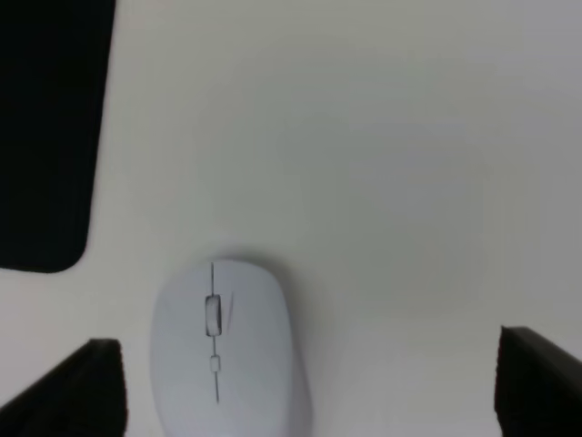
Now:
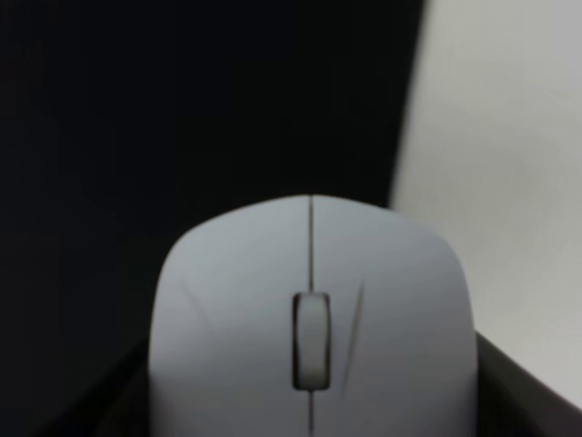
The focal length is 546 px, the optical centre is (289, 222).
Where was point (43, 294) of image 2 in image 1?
out of view
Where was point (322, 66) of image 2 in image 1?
out of view
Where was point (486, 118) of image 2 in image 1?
out of view
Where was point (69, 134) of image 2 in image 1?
out of view
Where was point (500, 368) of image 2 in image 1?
on the gripper
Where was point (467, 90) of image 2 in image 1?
out of view
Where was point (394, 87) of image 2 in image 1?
out of view
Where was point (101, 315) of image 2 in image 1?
out of view
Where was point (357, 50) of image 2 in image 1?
out of view
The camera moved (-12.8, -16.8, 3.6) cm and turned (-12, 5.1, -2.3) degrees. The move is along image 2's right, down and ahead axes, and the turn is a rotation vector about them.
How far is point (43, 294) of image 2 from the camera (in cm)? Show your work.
Match in image 1: out of view, so can't triangulate
Estimated depth ≈ 18.9 cm
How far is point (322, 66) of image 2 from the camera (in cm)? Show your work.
Match in image 1: out of view, so can't triangulate
Estimated depth ≈ 16.8 cm
